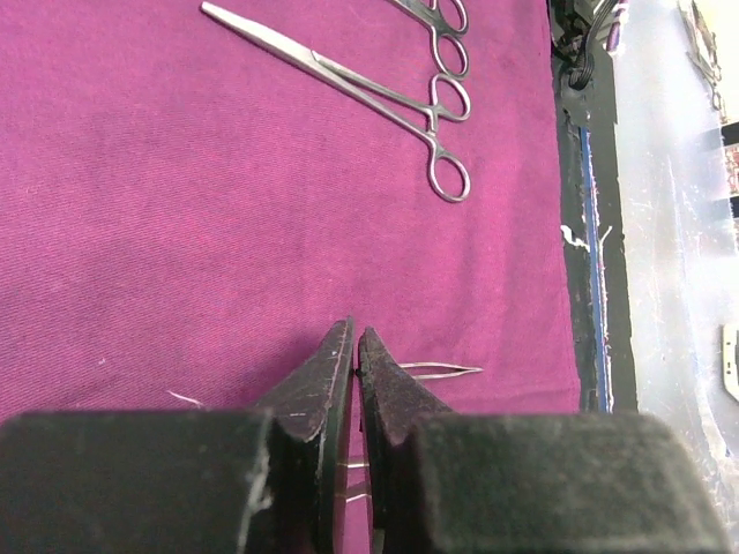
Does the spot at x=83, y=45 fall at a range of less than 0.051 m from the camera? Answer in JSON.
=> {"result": false}
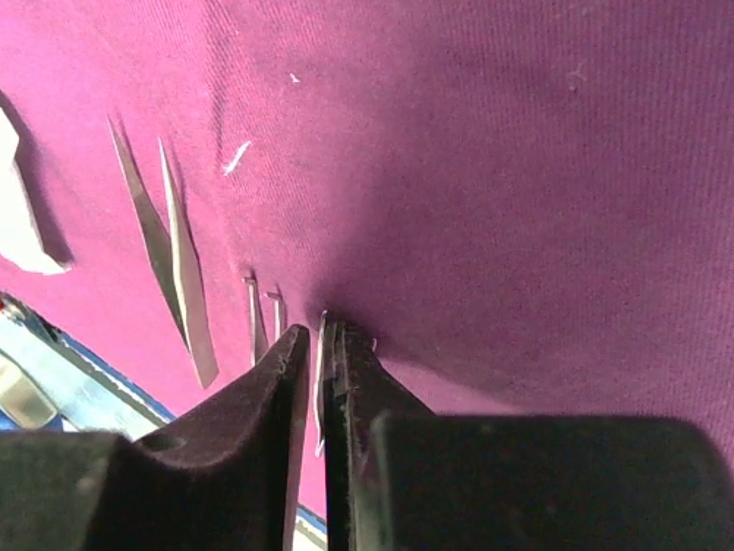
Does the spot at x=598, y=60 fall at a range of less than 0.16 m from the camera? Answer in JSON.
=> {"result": true}
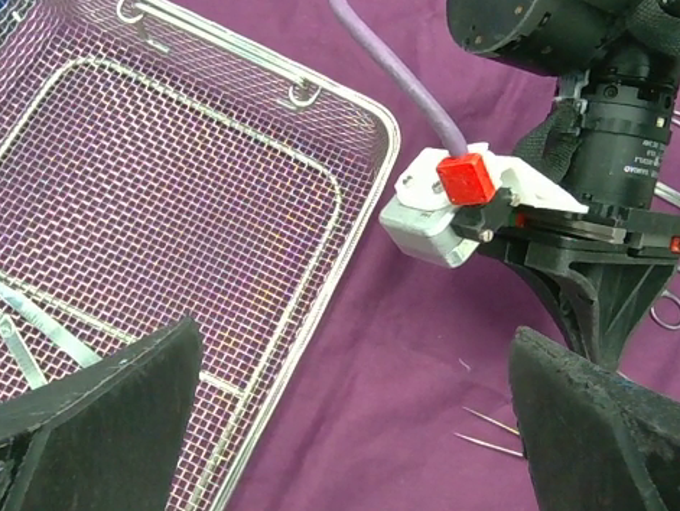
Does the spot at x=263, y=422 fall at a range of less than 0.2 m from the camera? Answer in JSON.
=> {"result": false}
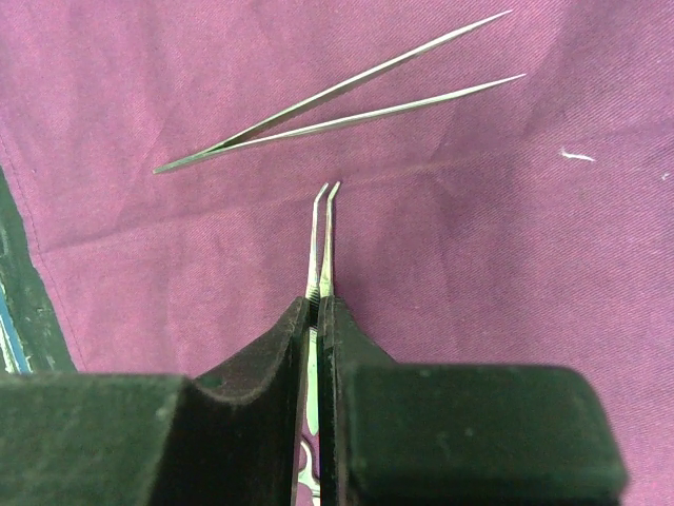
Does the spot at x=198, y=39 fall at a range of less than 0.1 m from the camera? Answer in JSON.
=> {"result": false}
